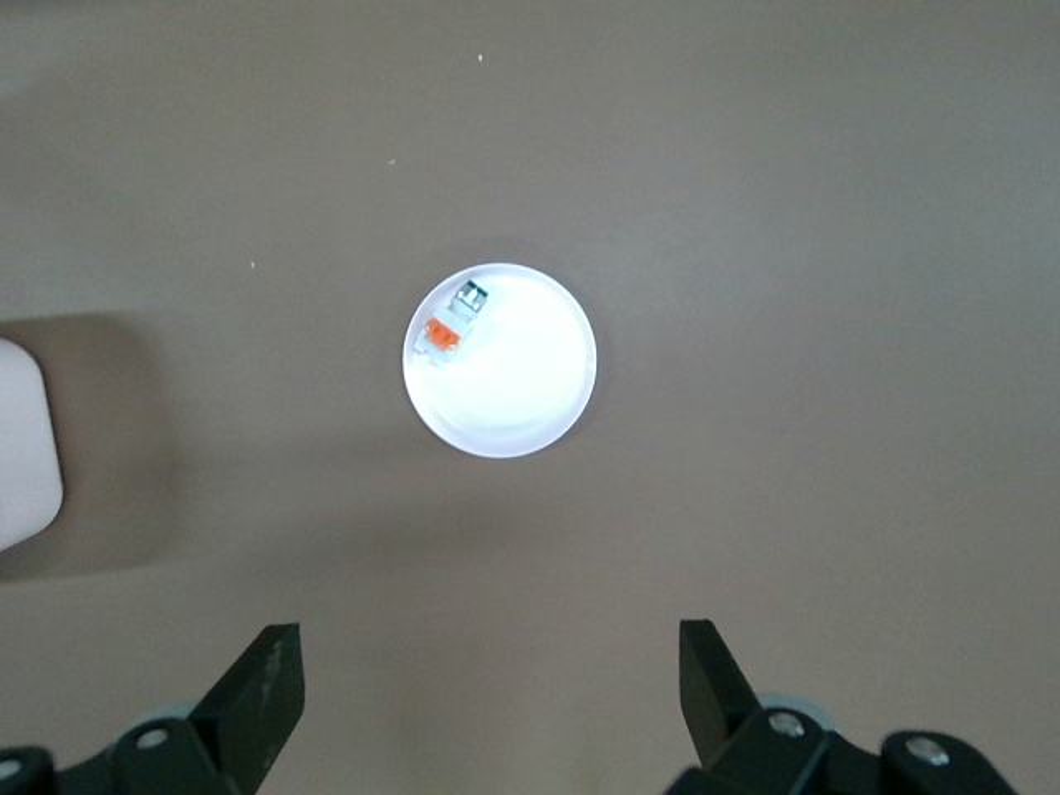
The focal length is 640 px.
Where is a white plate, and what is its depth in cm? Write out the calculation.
Location: (514, 388)
Endpoints: (403, 361), (597, 361)
Size in pixels = 597 - 403 = 194 px
Physical size ~ 18.6 cm
Distance = focal length * physical size / size in pixels = 640 * 18.6 / 194 = 61.4 cm
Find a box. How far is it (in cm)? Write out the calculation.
Location: (25, 439)
Endpoints: (32, 356), (32, 535)
Size in pixels = 535 - 356 = 179 px
Physical size ~ 17.0 cm
Distance = focal length * physical size / size in pixels = 640 * 17.0 / 179 = 60.8 cm
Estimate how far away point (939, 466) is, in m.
0.641
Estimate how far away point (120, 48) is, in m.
0.599
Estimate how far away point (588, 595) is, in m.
0.652
